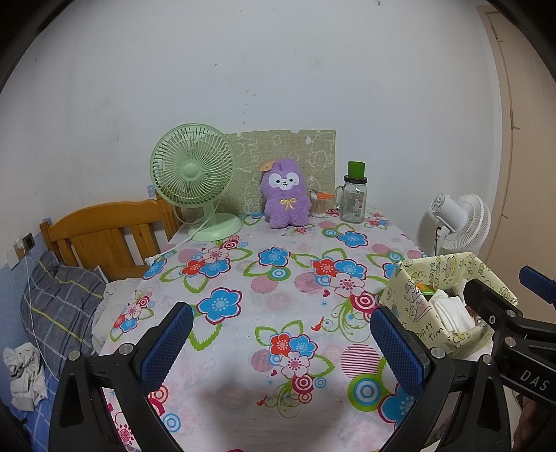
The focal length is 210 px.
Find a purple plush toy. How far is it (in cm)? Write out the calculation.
Location: (282, 185)
Opposite edges: (265, 197), (305, 190)
Size in pixels = sqrt((305 - 265)^2 + (197 - 190)^2) = 41 px
Actual size ≈ 12.4 cm
Depth = focal length * actual size / size in pixels = 210 * 12.4 / 41 = 63.5 cm
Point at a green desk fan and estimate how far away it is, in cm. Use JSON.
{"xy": [194, 159], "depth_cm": 44.0}
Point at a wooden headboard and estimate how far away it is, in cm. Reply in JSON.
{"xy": [101, 250], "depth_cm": 71.8}
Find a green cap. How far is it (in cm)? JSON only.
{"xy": [356, 168], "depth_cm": 57.5}
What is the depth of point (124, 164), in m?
0.607
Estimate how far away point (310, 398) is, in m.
0.213
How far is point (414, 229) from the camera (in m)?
0.849
